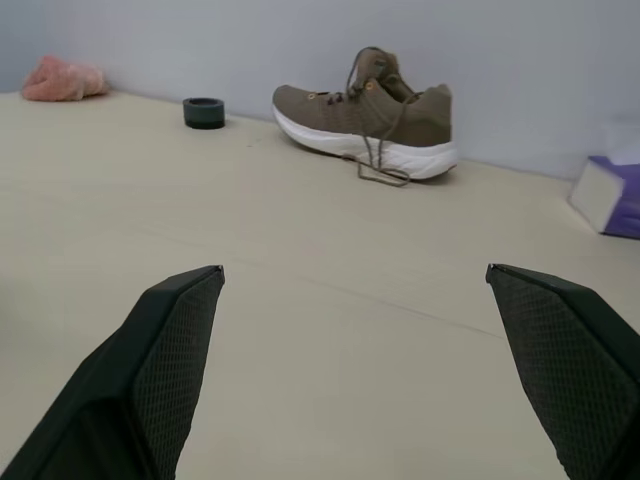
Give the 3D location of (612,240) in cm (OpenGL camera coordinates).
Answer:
(31.0, -0.1, -40.5)

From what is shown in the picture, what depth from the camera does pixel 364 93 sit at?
19.04 inches

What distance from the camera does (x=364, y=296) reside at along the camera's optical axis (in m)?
0.28

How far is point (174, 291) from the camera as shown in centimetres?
7.7

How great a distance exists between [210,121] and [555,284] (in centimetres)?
58.6

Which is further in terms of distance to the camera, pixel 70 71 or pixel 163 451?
pixel 70 71

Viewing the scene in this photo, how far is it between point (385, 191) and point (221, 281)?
1.206ft

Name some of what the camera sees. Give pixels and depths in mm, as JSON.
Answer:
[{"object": "brown sneaker", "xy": [364, 115], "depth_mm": 489}]

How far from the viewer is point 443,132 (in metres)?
0.47

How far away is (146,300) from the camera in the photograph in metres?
0.07

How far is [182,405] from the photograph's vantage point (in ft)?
0.24

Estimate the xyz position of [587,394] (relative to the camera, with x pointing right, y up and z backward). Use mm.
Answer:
(46, -26, -66)

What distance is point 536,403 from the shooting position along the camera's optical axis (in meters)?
0.08

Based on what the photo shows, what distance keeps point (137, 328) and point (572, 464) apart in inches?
3.17

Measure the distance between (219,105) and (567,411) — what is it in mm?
608

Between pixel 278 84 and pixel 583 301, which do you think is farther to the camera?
pixel 278 84

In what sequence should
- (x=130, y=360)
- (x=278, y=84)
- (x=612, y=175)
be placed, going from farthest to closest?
(x=278, y=84), (x=612, y=175), (x=130, y=360)

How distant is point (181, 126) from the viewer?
59.8 centimetres
